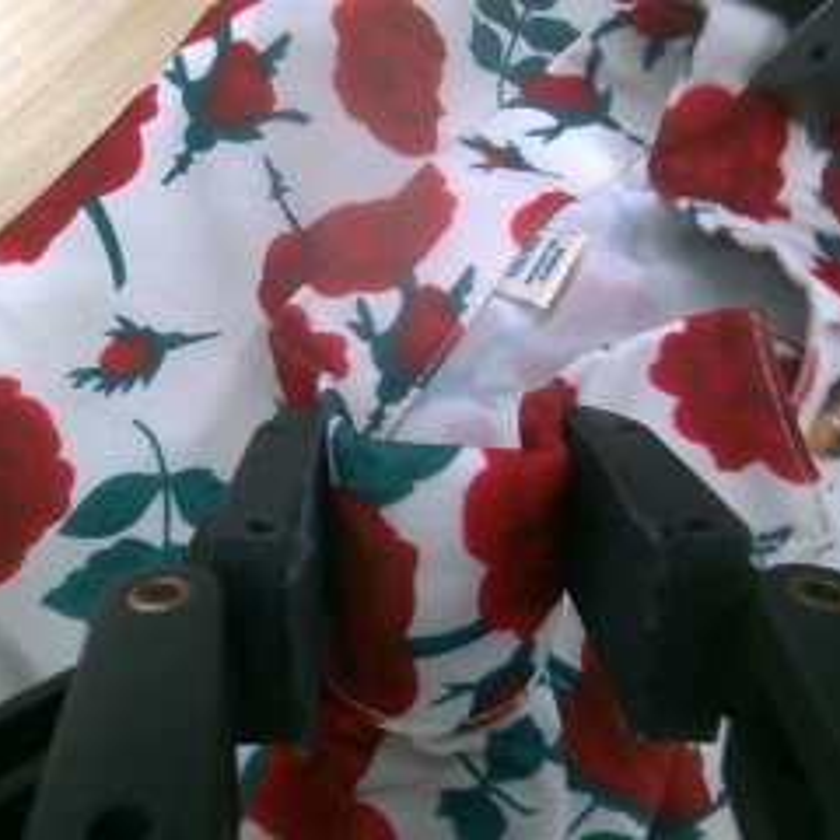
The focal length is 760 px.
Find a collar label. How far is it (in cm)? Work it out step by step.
Pixel: (540, 267)
Edge pixels: (523, 303), (555, 232)
Size in the image = sqrt((555 - 523)**2 + (303 - 232)**2) = 78 px
Real size ~ 1.2 cm
Depth = focal length * real size / size in the image = 760 * 1.2 / 78 = 11.7 cm
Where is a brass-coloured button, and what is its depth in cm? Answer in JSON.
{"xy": [834, 418], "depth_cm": 13.2}
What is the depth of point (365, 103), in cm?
13.8
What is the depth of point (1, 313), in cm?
12.8
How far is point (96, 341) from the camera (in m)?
0.129
